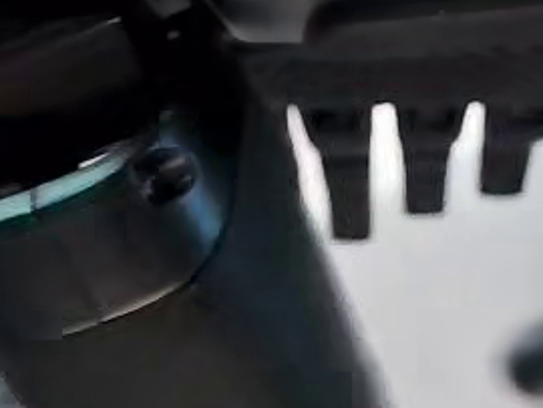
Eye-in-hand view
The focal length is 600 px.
Q1. distance the surface at column 304, row 91 and the surface at column 113, row 193
1: 10mm 2: 30mm 3: 17mm
A1. 2

Q2. Range to the surface at column 258, row 250?
1: 32mm 2: 272mm 3: 65mm 4: 133mm
A2. 3

Q3. How far is the surface at column 521, row 55 from where the picture was taken?
1: 65mm 2: 124mm
A3. 1

Q4. Would the surface at column 113, row 193 be more than 30mm from the camera in this shot?
1: No 2: Yes
A4. 2

Q5. is the surface at column 304, row 91 closer than 150mm to the camera
1: Yes 2: No
A5. 1

Q6. Work out how far the surface at column 21, row 374 is from the camera's viewpoint.
1: 31mm 2: 62mm
A6. 2

Q7. Could you estimate how far the surface at column 234, row 187 is from the camera?
1: 39mm 2: 64mm 3: 24mm
A7. 2

